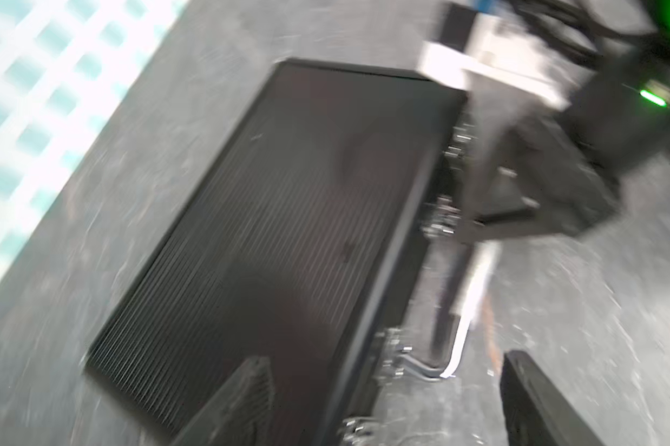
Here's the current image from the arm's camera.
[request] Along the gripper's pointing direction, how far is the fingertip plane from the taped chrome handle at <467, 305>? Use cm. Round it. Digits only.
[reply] 14
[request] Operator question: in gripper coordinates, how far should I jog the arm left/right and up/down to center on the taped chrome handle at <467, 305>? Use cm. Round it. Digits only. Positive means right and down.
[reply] [+6, +12]
